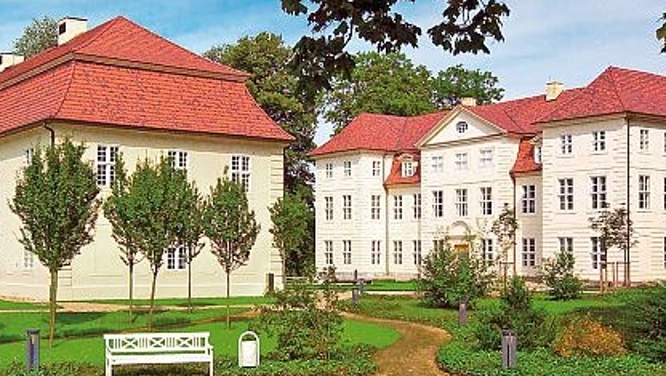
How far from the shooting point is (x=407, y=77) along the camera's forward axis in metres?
73.9

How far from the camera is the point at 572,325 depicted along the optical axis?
2039cm

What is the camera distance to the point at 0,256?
36965mm

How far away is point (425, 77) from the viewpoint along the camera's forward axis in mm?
76617

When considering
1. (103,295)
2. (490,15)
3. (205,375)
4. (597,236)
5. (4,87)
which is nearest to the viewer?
(490,15)

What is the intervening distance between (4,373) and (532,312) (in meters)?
11.3

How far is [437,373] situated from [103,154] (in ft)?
69.2

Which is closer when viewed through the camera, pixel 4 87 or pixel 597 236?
pixel 4 87

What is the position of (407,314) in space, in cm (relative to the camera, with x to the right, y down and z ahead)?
(233, 405, 2959)

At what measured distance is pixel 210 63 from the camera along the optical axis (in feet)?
136

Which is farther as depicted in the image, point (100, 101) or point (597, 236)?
point (597, 236)

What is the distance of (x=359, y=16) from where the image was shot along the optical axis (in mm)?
5589

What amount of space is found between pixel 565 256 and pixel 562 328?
2022cm

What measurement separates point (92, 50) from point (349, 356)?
2289cm

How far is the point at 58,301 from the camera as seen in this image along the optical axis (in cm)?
3281

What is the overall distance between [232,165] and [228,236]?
12.7 metres

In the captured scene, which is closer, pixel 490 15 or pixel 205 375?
pixel 490 15

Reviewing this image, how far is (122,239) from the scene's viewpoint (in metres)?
24.9

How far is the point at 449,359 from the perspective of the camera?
61.4 feet

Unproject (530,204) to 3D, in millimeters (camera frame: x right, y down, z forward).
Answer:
(11369, 1040, 55542)

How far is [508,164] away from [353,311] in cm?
2775

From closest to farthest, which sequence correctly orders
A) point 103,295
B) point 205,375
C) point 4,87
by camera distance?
point 205,375 → point 103,295 → point 4,87

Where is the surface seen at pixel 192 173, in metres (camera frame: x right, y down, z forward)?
(-5.77, -0.59, 37.62)
